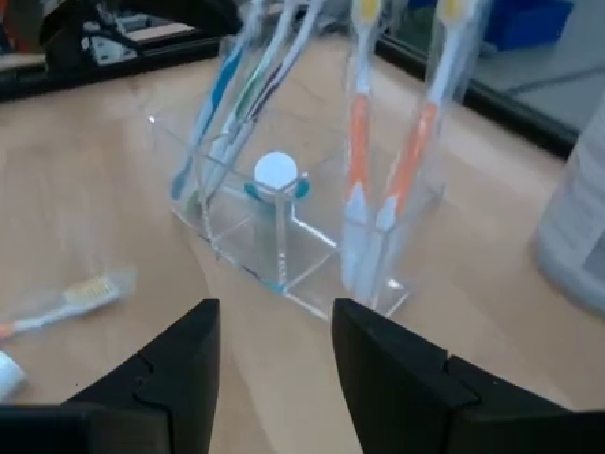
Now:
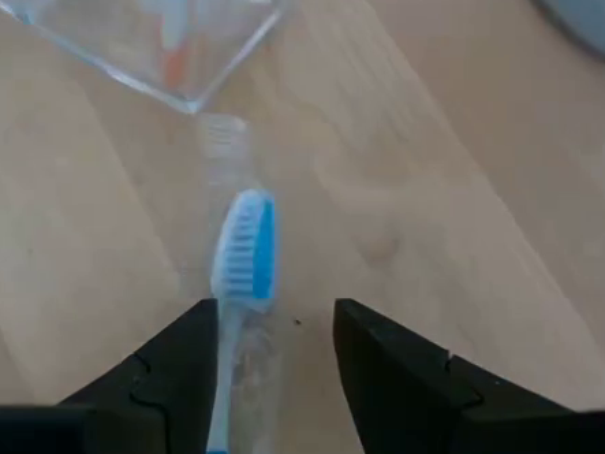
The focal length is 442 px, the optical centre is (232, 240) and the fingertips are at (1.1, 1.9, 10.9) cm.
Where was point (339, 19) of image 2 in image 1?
[442, 296]
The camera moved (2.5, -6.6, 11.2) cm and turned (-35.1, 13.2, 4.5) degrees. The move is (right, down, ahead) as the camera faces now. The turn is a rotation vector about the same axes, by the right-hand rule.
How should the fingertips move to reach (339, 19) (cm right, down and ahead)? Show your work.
In image 1: (442, 296)
Lens distortion: small, but the shift is too small to rely on once the turn is undone
Depth: about 13.8 cm
Right of the camera = (x - centre x) * depth / focal length = (339 - 232) * 13.8 / 442 = 3.3 cm
Down from the camera = (y - centre y) * depth / focal length = (19 - 240) * 13.8 / 442 = -6.9 cm
Offset = (right, down, depth) - fingertips = (3.3, -6.9, 13.8) - (1.1, 1.9, 10.9) = (2.2, -8.8, 2.9) cm
Is that point where the fingertips would close? no
